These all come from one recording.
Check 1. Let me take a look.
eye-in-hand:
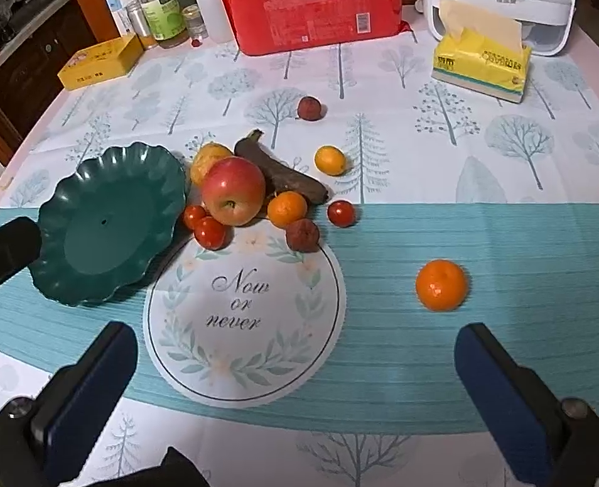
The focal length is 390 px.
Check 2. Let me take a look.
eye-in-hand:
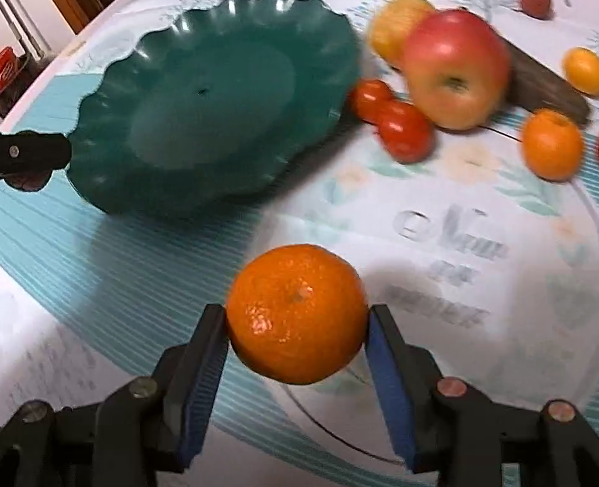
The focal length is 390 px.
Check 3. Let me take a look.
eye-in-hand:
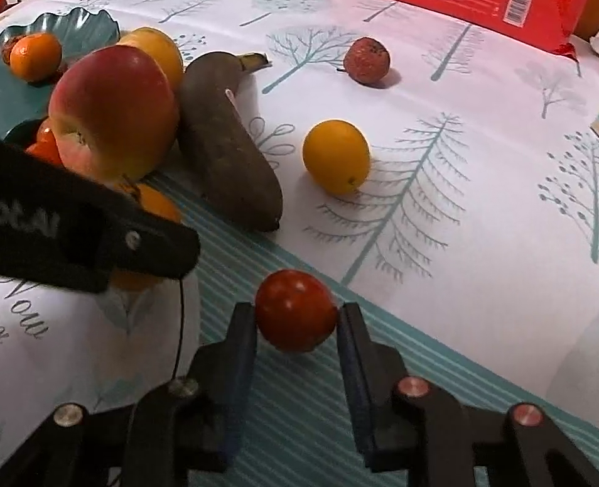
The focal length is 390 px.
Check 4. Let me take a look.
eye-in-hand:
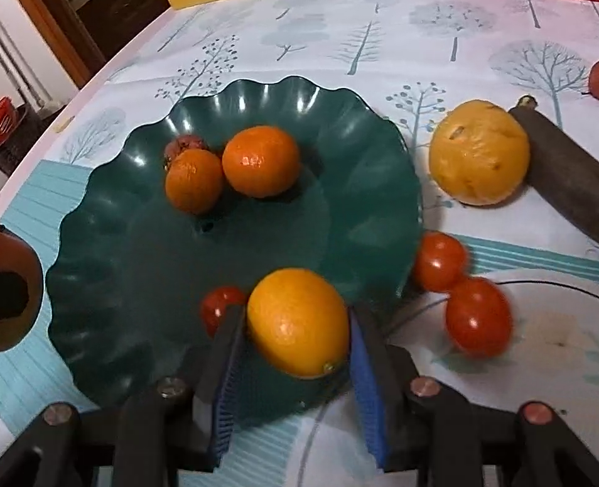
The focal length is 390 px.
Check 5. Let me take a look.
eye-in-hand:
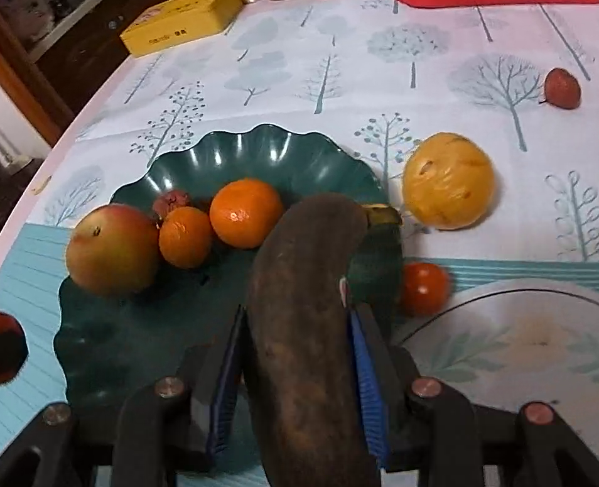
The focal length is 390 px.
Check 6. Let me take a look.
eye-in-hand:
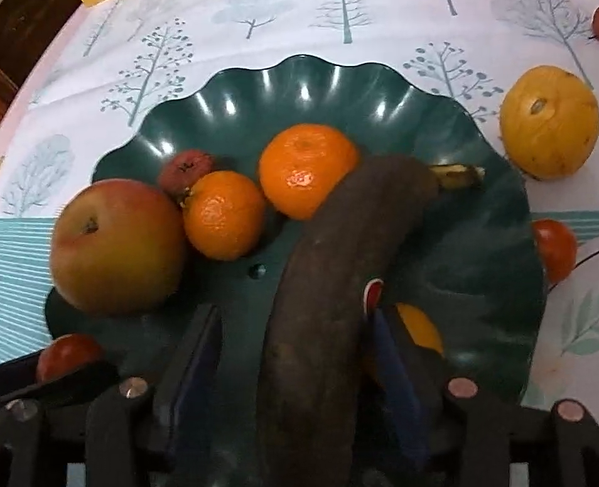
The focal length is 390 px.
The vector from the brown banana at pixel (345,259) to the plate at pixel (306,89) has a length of 122 mm.
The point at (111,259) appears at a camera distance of 141 mm.
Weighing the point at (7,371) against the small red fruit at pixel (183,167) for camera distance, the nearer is the point at (7,371).
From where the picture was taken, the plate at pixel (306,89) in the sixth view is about 202 mm away.
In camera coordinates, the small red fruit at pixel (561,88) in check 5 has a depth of 224 mm.
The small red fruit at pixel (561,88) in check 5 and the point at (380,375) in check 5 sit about 270 mm from each other.
